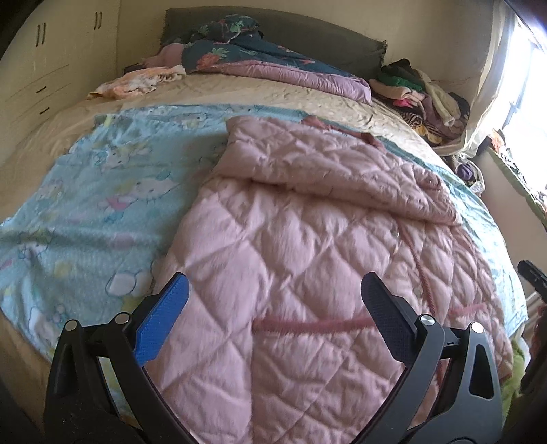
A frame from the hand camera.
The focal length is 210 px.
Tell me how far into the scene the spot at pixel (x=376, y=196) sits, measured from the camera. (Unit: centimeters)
27cm

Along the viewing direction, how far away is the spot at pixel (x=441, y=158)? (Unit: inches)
51in

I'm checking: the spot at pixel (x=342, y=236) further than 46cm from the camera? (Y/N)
N

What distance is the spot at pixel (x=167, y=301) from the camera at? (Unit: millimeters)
81mm

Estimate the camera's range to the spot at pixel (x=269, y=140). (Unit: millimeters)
310mm

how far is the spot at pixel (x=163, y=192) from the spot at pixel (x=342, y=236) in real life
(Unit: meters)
0.24m

